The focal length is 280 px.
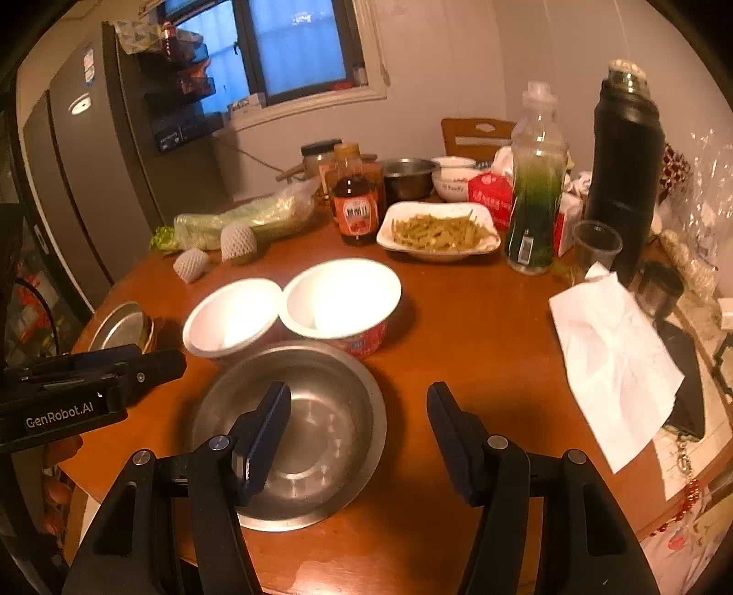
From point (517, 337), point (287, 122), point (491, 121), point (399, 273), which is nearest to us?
point (517, 337)

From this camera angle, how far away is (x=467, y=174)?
0.497 meters

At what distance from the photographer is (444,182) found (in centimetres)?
45.1

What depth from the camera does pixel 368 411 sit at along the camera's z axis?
0.175 metres

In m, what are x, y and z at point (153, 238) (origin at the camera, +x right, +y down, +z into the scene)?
(-0.474, -0.168, 0.497)

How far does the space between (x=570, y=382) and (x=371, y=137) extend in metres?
1.384

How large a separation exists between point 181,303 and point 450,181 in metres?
0.493

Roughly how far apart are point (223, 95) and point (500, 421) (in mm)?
1797

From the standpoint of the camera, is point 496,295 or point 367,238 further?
point 367,238

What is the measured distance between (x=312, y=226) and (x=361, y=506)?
0.456m

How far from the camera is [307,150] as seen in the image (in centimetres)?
52.4

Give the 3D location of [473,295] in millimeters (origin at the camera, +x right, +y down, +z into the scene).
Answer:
(123, -19, 297)

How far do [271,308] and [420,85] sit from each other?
53.39 inches

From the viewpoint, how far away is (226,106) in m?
1.049

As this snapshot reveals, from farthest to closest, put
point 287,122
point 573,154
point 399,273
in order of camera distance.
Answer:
point 287,122 > point 573,154 > point 399,273

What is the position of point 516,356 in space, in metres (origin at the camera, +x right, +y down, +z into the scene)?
(0.141, 0.040, 0.228)

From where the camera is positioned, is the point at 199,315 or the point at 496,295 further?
the point at 496,295

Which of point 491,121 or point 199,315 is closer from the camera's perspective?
point 199,315

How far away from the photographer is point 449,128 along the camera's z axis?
963mm

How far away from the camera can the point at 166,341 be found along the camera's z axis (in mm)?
314

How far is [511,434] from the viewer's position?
0.177 metres

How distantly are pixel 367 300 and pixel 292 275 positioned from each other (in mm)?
154

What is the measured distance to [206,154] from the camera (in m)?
1.128
